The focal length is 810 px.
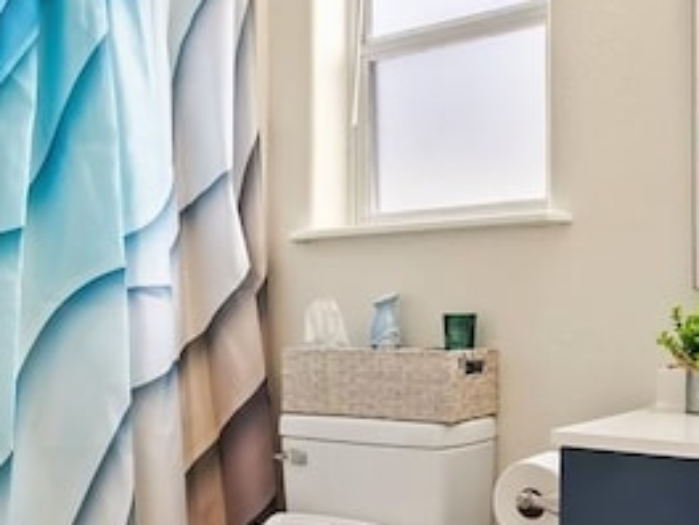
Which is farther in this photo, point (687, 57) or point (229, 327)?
point (229, 327)

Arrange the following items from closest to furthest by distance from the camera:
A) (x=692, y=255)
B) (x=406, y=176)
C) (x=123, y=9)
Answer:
(x=692, y=255), (x=123, y=9), (x=406, y=176)

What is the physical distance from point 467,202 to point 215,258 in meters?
0.57

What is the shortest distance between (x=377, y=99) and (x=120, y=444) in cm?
101

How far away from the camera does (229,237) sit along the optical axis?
1808 millimetres

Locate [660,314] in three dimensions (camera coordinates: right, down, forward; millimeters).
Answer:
(555, 94, 1399)

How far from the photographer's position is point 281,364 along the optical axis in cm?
177

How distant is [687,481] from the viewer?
0.94 meters

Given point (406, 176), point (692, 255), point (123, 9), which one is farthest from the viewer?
point (406, 176)

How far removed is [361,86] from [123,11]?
0.59 meters

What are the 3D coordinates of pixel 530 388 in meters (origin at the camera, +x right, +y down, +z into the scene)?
(0.36, 0.25, 1.54)

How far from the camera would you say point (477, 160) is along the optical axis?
1803 millimetres

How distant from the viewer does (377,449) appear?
1.52 meters

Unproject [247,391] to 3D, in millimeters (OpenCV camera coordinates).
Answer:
(-222, 289, 1795)

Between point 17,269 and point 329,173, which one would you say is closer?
point 17,269

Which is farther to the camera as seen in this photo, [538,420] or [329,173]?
[329,173]

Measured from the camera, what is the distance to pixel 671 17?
1433 mm

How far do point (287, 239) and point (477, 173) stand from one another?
475 millimetres

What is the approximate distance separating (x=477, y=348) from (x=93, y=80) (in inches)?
34.4

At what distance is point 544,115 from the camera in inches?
67.2

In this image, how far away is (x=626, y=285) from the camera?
1443 millimetres

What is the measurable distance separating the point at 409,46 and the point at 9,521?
131 cm

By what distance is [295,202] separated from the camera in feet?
6.34
